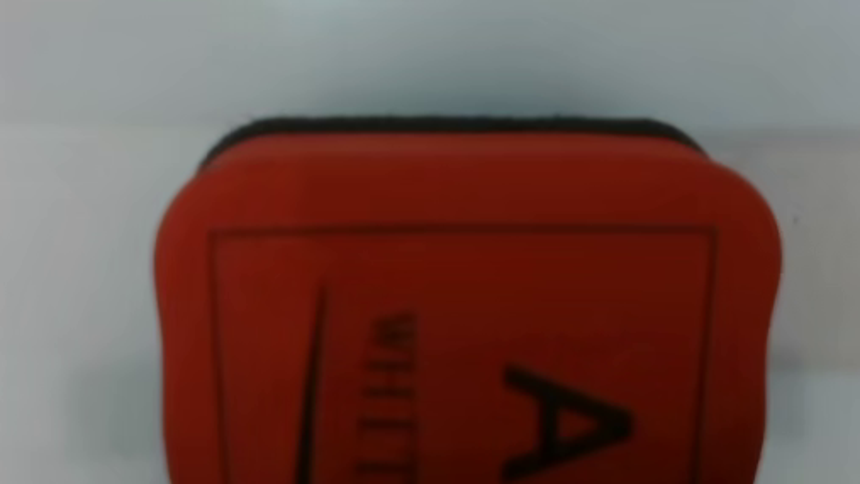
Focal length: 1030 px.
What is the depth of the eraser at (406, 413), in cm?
9.1
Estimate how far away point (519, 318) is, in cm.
8.9
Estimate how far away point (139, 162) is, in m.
0.143
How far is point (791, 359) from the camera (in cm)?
15.2
